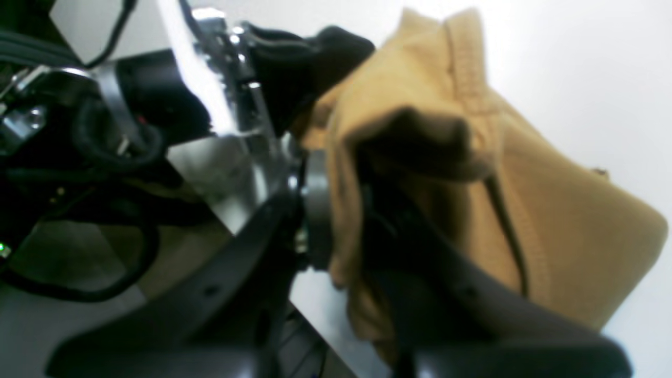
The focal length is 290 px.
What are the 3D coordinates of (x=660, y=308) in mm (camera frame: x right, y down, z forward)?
(200, 74, 173)

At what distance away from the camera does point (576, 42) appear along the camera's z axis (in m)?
0.185

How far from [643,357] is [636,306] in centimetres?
3.3

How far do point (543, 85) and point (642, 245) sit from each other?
0.112 m

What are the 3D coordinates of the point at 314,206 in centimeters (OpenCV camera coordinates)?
(-0.7, 0.5, 8.8)

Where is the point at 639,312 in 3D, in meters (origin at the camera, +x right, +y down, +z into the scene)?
(0.190, 0.077, 0.177)

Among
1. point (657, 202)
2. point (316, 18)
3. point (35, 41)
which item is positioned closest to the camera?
point (657, 202)

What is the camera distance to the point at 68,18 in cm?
34.9

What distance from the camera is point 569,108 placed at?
187mm

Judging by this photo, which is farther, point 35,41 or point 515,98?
point 35,41

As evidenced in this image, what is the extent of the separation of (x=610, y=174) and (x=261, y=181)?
250 millimetres

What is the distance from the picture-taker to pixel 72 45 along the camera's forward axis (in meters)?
0.351

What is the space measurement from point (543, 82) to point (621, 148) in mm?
63

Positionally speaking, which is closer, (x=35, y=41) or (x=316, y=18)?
(x=316, y=18)

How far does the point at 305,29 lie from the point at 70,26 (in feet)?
1.061

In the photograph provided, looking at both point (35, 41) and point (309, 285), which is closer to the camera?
point (309, 285)

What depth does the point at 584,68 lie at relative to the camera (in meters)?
0.184

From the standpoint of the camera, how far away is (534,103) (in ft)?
0.633

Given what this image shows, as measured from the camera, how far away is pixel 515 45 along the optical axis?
0.644 feet

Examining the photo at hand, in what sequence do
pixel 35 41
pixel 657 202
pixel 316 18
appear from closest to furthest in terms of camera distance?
pixel 657 202
pixel 316 18
pixel 35 41

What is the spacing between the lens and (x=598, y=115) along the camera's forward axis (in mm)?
182

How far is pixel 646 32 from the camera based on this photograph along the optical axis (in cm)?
17.3

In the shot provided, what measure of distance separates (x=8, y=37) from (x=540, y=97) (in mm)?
860
